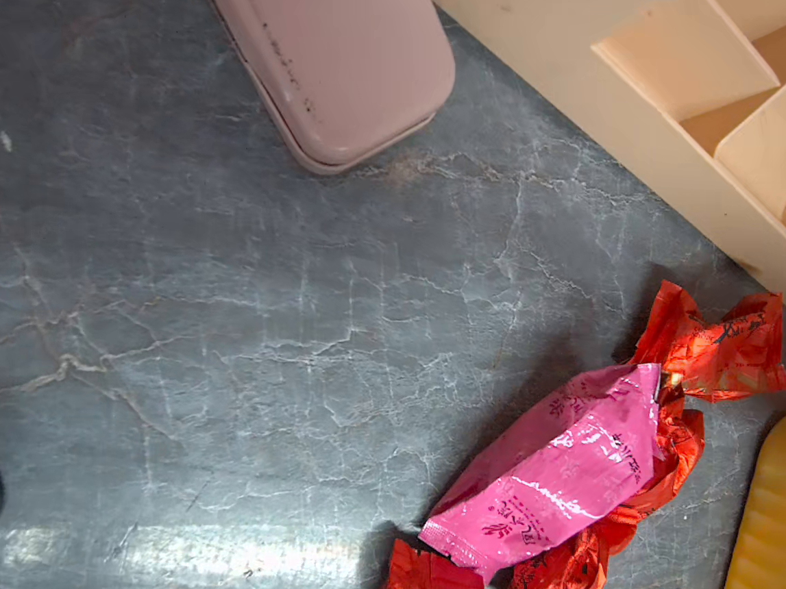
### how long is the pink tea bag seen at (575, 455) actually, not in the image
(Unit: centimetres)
Around 12.4 centimetres, longest side.

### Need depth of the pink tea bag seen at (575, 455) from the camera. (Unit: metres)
Somewhere near 0.208 metres.

